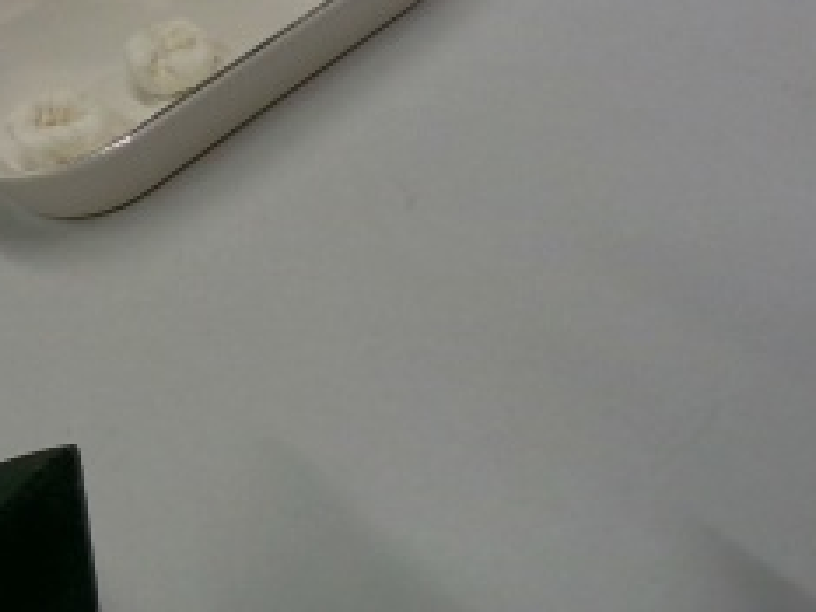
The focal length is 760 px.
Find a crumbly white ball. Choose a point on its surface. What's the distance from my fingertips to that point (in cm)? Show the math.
Where the fingertips would meet: pixel (447, 459), depth ≈ 11.2 cm
Crumbly white ball: pixel (173, 57), depth ≈ 18.8 cm
Forward = object depth − fingertip depth = 18.8 − 11.2 = 7.6 cm
Right of the fingertips ≈ -6.2 cm
Down from the fingertips ≈ -9.6 cm
Distance = √(forward² + right² + down²) = √(7.6² + (-6.2)² + (-9.6)²) = 13.7 cm
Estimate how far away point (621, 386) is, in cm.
13.0
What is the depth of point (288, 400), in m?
0.14
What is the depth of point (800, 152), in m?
0.15
